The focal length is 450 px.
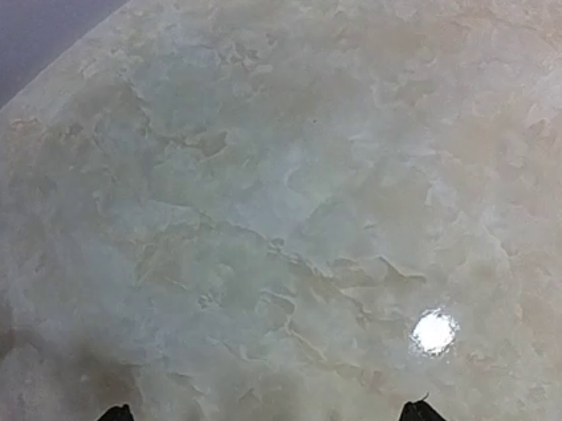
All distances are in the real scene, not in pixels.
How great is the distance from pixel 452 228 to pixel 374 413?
0.351ft

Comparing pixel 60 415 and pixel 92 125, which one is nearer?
pixel 60 415

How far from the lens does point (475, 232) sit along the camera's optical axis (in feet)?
0.77

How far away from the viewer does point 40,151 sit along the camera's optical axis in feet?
1.00

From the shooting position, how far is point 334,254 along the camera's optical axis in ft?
0.80

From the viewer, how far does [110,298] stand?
0.835 feet

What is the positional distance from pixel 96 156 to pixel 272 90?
5.08 inches

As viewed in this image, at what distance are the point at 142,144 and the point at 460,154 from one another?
0.20 m

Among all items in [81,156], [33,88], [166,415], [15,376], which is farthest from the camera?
[33,88]

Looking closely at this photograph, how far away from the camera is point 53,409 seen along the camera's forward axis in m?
0.23

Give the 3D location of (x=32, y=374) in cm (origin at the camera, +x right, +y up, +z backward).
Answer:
(-15.6, -10.5, -24.4)

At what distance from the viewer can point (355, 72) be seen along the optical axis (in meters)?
0.28

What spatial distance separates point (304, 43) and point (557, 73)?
179mm

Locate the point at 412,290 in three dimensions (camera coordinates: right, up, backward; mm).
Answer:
(69, -42, -229)

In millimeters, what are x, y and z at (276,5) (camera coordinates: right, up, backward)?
(-3, 153, -316)

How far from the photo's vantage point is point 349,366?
0.725ft

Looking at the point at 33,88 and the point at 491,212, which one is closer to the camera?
the point at 491,212

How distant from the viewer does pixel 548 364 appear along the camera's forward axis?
20.1 centimetres

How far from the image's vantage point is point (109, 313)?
25.2cm

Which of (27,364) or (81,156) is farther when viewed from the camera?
(81,156)

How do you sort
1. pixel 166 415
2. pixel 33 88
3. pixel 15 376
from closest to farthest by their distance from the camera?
pixel 166 415, pixel 15 376, pixel 33 88

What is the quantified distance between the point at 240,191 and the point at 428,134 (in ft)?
0.39
